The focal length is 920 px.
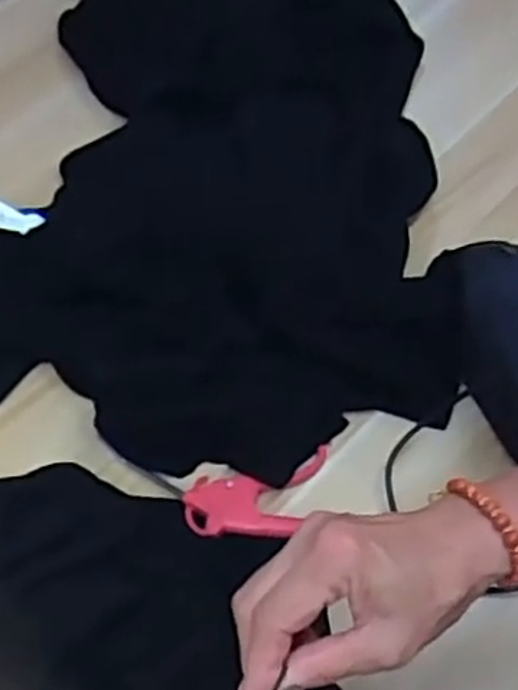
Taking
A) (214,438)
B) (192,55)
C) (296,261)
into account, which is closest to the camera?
(214,438)

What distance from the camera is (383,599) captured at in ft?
1.279

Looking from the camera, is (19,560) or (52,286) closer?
(19,560)

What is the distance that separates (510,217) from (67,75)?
1.707 feet

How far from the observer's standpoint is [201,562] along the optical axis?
2.249ft

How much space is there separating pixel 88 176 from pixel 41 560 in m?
0.410

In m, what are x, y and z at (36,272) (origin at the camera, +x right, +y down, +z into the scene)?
(-0.200, -0.064, 0.865)

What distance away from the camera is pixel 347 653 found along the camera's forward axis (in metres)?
0.399

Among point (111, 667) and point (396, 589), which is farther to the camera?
point (111, 667)

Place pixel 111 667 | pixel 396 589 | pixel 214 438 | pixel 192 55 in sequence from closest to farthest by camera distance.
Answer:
pixel 396 589
pixel 111 667
pixel 214 438
pixel 192 55

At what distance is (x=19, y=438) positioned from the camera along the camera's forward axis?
2.641ft

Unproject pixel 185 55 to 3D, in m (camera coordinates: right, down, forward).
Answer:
(-0.074, -0.297, 0.997)

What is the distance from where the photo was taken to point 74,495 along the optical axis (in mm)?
732

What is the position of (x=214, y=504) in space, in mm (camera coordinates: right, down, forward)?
(-36, 129, 737)

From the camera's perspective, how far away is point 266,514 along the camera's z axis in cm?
73.4

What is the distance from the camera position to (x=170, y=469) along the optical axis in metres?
0.770

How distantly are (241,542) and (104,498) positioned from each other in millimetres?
115

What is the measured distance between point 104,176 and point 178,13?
8.89 inches

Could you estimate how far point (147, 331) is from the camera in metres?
0.810

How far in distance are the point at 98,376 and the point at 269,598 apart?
424 millimetres

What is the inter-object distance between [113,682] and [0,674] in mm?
80

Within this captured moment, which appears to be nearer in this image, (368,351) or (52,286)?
(368,351)

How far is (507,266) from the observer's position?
811mm
